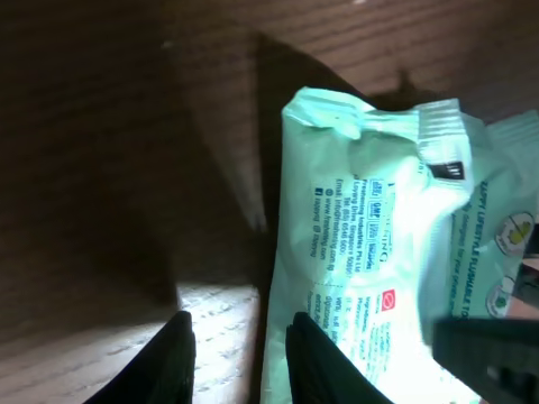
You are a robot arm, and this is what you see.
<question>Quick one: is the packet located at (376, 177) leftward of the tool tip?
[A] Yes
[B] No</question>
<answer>[B] No</answer>
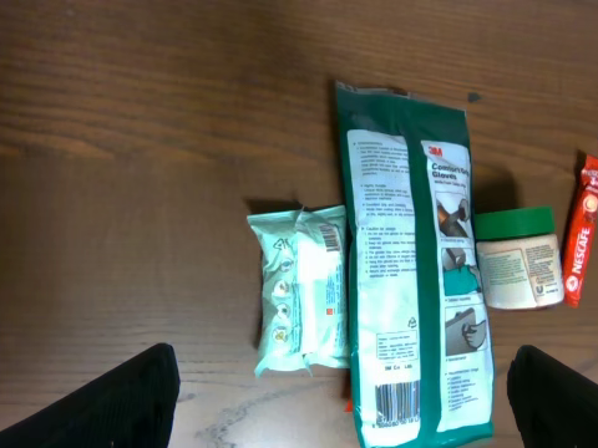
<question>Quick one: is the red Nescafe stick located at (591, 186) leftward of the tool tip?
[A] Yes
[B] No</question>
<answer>[B] No</answer>
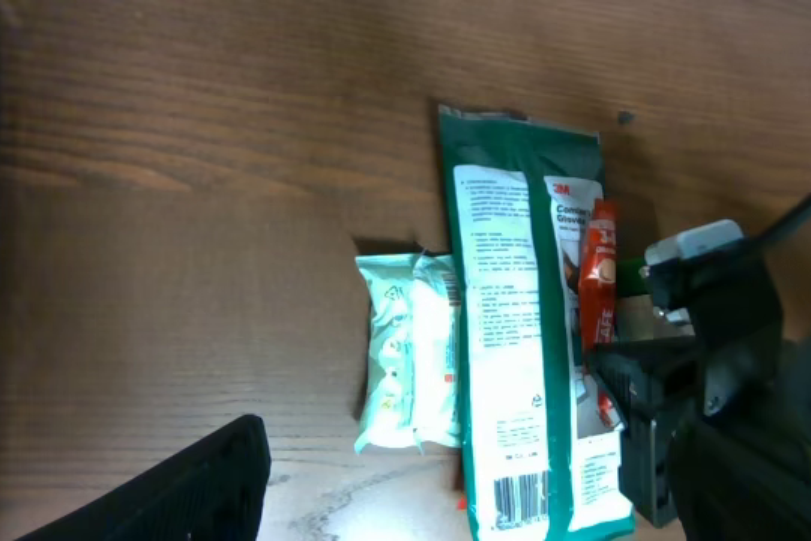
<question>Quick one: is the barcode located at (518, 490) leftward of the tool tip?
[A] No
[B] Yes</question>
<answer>[A] No</answer>
